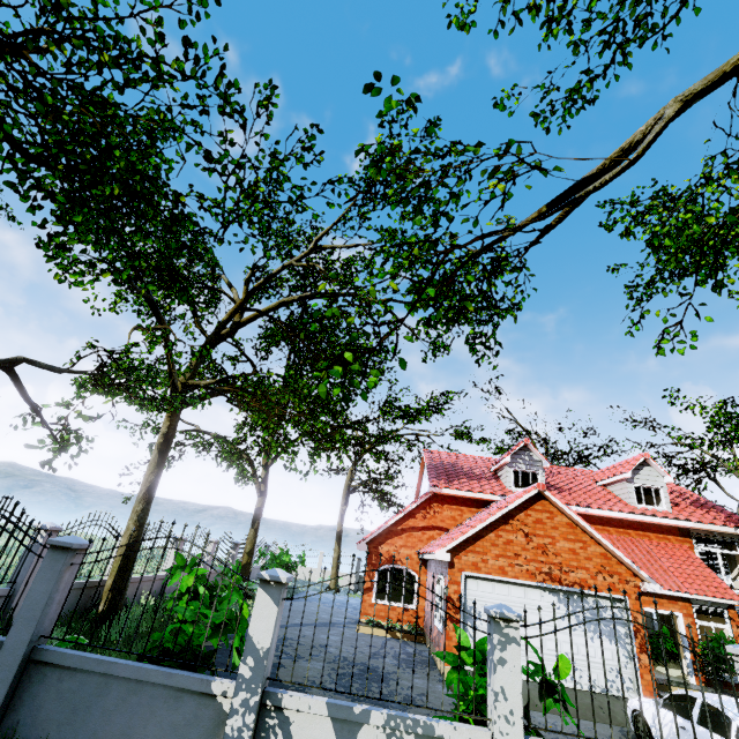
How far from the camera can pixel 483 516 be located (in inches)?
500

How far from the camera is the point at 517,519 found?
12.7m

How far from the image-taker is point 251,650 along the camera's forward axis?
4953 mm

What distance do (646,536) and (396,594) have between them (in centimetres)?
1226

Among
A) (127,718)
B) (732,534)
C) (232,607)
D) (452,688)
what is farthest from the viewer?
(732,534)

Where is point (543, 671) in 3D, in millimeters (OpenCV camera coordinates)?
(2304, 4003, 4898)

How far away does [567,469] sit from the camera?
76.8 feet

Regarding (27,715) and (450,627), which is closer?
(27,715)

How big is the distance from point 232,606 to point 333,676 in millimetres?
7982

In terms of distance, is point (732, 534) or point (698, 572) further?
point (732, 534)

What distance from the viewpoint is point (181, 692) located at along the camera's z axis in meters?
4.88

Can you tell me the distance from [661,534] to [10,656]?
910 inches

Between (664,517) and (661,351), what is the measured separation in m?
16.3

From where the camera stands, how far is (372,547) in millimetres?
17812

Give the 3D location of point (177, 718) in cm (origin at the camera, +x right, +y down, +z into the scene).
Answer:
(-247, 449, 475)

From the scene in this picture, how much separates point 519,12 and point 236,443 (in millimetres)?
17803

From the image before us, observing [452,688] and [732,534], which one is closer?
[452,688]

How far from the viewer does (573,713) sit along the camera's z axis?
376 inches

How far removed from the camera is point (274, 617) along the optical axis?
5.11 m

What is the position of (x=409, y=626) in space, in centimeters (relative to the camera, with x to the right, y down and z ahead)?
(169, 1093, 1572)

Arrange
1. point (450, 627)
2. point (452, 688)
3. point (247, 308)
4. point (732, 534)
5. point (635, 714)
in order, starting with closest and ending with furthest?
1. point (635, 714)
2. point (452, 688)
3. point (450, 627)
4. point (247, 308)
5. point (732, 534)

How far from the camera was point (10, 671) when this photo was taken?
194 inches

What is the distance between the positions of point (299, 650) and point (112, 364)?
11087 mm
